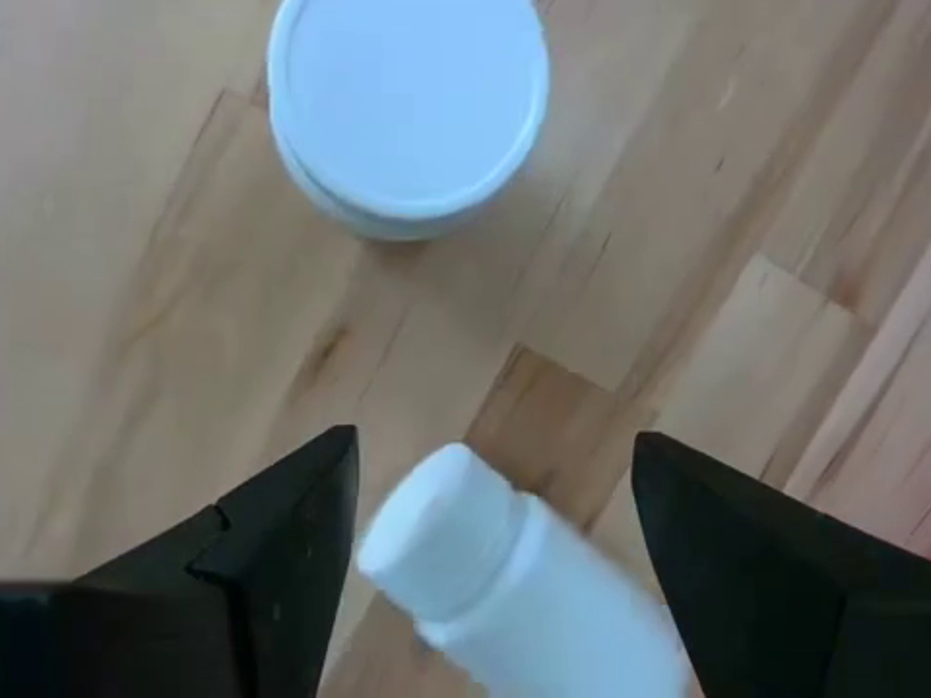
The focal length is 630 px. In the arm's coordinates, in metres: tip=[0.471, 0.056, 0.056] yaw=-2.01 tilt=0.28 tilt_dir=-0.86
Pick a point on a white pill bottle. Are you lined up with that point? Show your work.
White pill bottle: at (503, 571)
Spot straight below the gripper: (465, 412)
Gap right in the image ≈ 0.003 m
Gap up in the image ≈ -0.027 m
Image right, in the arm's axes = (cos(yaw), sin(yaw)) = (cos(-2.01), sin(-2.01)) = (-0.425, -0.905)
Image up, in the arm's axes = (-sin(yaw), cos(yaw)) = (0.905, -0.425)
Move = gap right × image right + gap up × image up = 0.003 × (-0.425, -0.905) + (-0.027) × (0.905, -0.425) = (-0.026, 0.009) m
New position = tip + move = (0.471, 0.056) + (-0.026, 0.009) = (0.445, 0.065) m
Length of the move = √((-0.026)² + 0.009²) = 0.028 m
Lined up (within 0.02 m)? 0.028 ≥ 0.02, so no
